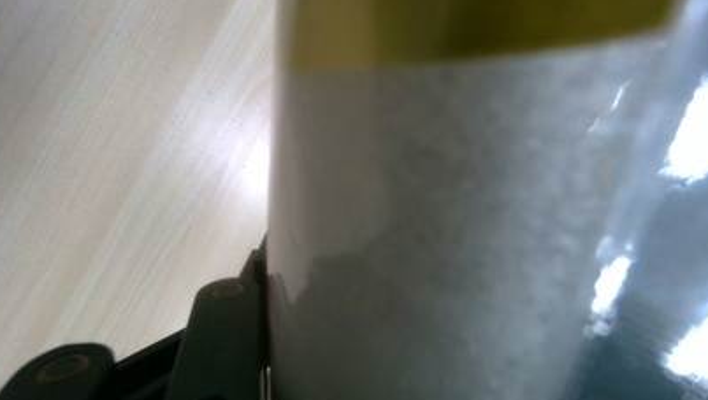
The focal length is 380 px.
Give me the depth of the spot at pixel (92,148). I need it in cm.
The spot at pixel (92,148) sits about 17.0 centimetres away.
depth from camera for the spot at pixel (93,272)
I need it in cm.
Roughly 20.0 centimetres from the viewpoint.
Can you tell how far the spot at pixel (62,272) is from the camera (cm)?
About 18.2 centimetres.
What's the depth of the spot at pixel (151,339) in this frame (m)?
The camera is 0.270 metres from the spot at pixel (151,339).
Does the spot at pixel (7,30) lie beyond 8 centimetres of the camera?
Yes
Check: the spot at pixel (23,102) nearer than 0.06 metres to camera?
No
